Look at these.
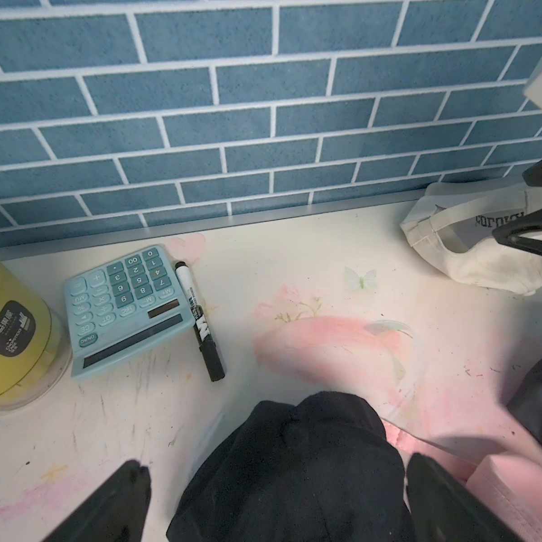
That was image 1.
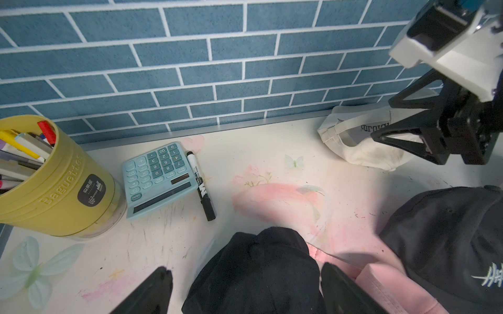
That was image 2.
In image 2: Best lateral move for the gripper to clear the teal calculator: right.
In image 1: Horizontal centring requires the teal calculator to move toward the right.
